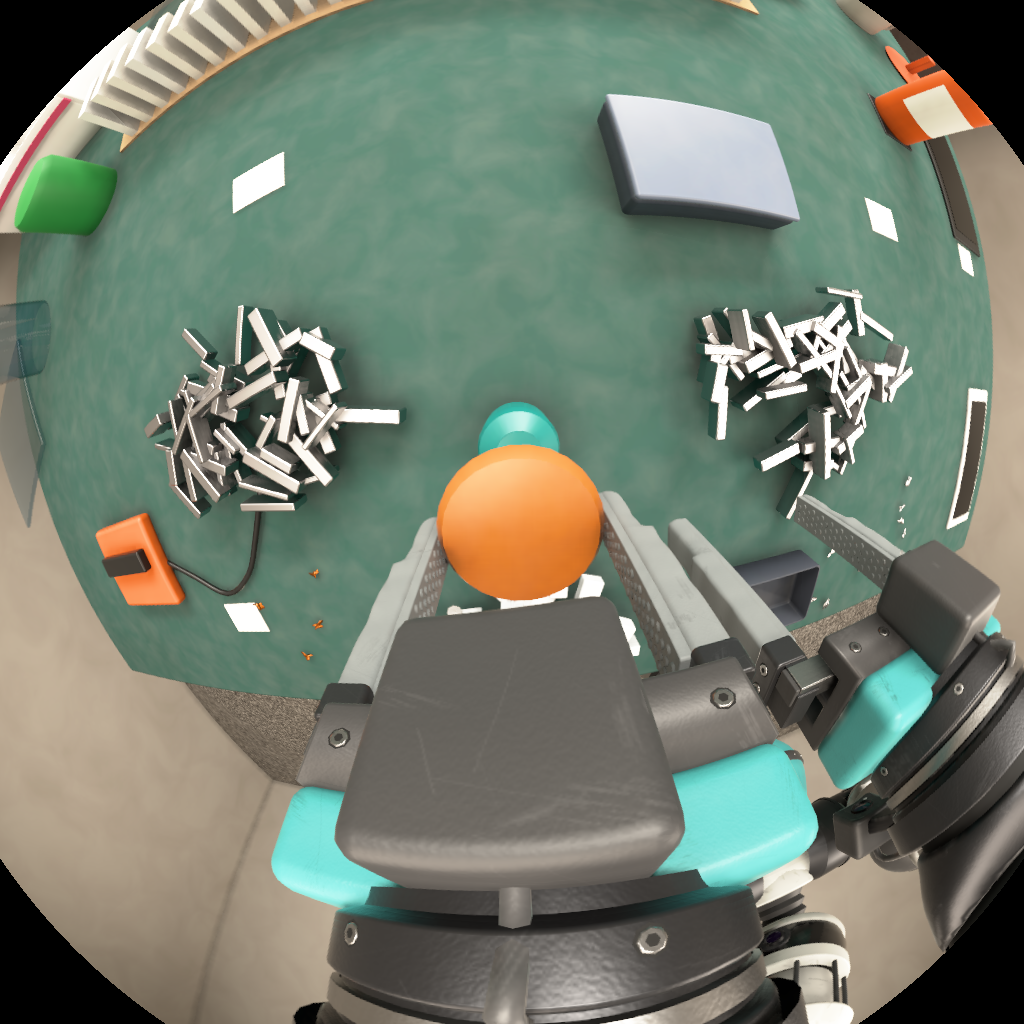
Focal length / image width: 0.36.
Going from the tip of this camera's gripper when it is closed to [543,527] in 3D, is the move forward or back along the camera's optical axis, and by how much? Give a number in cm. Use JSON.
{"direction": "back", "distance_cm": 3.0}

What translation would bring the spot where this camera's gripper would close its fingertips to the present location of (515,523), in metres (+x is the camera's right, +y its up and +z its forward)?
(-0.003, 0.000, -0.031)

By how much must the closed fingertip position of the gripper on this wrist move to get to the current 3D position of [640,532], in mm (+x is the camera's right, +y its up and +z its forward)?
(40, -3, -45)

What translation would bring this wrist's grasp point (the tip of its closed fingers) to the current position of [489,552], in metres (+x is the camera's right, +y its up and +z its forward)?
(-0.013, -0.011, -0.026)

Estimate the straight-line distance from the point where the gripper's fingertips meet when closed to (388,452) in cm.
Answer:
22.1

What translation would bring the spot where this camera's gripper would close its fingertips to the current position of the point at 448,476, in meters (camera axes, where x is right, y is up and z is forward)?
(-0.065, 0.038, 0.183)

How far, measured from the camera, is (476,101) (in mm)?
200

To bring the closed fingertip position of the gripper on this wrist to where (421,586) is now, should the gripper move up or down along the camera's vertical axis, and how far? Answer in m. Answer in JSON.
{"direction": "down", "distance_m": 0.020}

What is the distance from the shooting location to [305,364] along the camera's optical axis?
1.001ft

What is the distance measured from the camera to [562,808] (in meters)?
0.023

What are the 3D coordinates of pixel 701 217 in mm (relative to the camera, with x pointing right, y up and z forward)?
(178, 277, 241)

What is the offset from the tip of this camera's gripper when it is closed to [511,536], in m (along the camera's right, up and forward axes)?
(-0.005, -0.005, -0.029)

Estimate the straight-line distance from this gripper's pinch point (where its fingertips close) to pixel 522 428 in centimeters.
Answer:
11.6

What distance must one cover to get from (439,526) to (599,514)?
0.205 feet

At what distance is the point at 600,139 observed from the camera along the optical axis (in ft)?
0.718

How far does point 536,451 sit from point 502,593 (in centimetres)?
6.0

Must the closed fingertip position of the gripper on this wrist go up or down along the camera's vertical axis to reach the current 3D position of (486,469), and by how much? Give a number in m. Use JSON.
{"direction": "up", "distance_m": 0.019}

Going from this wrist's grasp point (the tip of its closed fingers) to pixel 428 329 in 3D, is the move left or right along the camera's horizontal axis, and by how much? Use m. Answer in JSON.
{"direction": "left", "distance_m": 0.078}

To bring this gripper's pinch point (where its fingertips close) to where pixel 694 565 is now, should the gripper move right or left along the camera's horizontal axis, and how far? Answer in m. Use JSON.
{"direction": "right", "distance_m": 0.075}

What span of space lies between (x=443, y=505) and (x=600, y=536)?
6.3cm
